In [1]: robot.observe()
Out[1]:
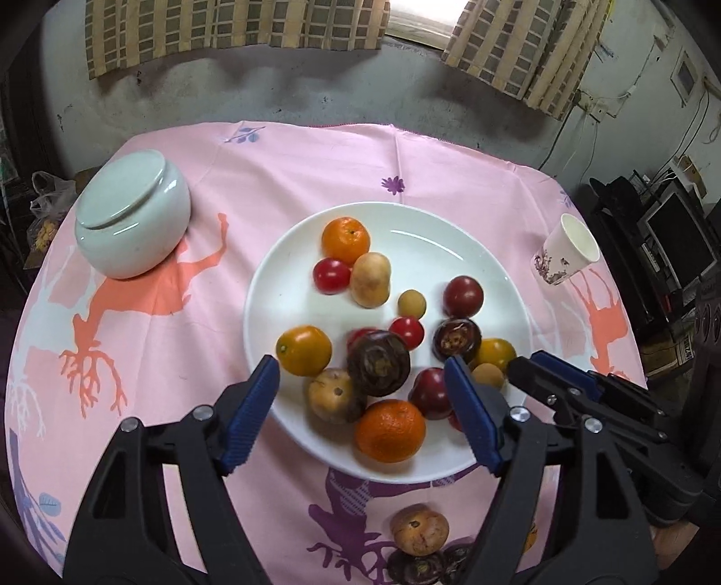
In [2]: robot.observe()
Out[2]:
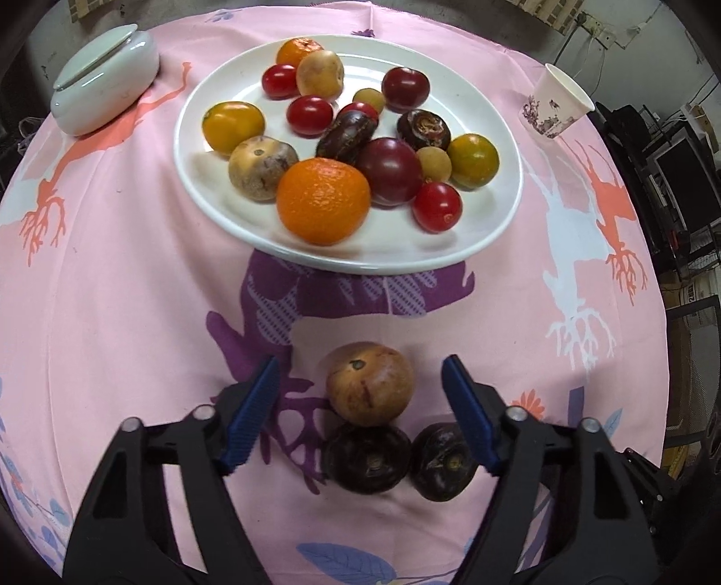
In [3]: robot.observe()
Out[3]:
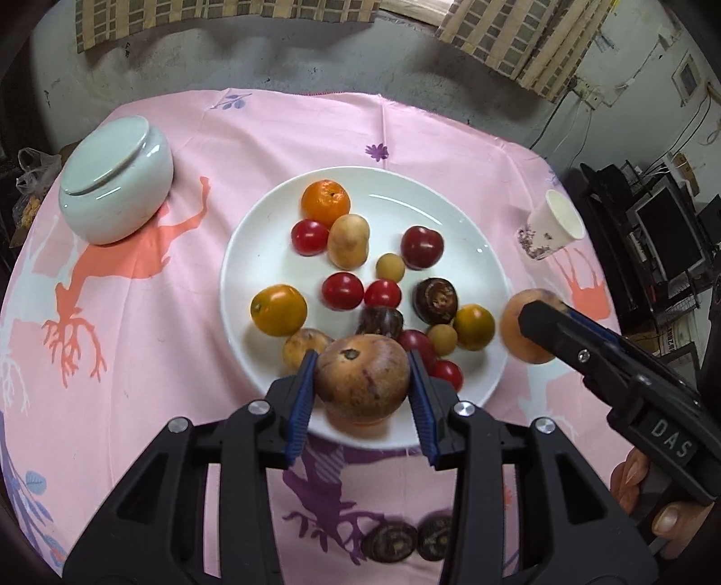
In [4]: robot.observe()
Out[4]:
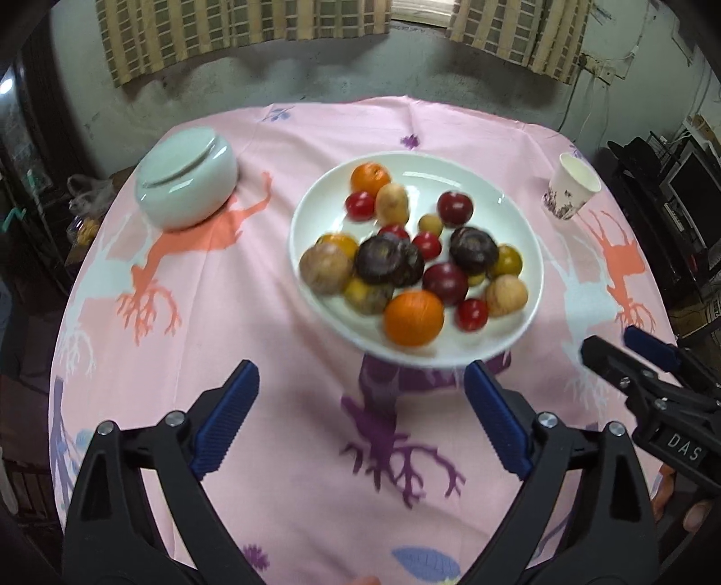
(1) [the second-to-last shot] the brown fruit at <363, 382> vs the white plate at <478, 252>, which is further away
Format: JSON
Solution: {"estimate": "white plate"}
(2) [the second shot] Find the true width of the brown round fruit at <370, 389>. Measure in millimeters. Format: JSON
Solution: {"estimate_mm": 40}
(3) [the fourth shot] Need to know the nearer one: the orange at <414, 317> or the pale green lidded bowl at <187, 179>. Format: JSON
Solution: {"estimate": "orange"}
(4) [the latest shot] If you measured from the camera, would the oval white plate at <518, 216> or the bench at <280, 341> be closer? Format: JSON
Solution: {"estimate": "bench"}
